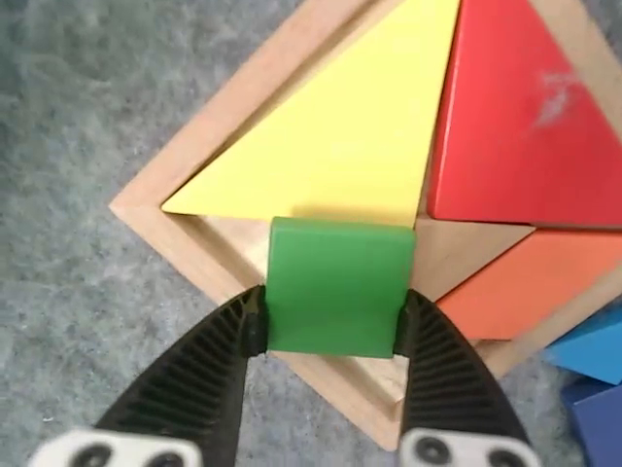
> Please tell me the depth of the point at (271,93) as seen from the camera. Give it in centimetres. Return JSON.
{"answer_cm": 11.2}
> Less than 5.6 cm between the lens and the point at (337,127)? Return JSON.
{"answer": false}
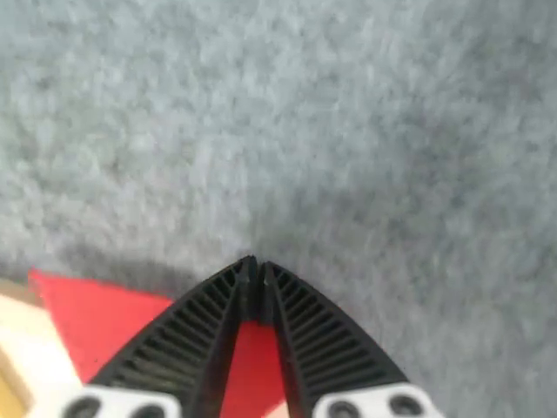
> Please tell me the depth of the point at (251,232) as seen from the camera. Give it in centimetres. Return JSON.
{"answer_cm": 11.9}
> Less than 30 cm between the lens and the point at (69,266)? Return JSON.
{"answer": true}
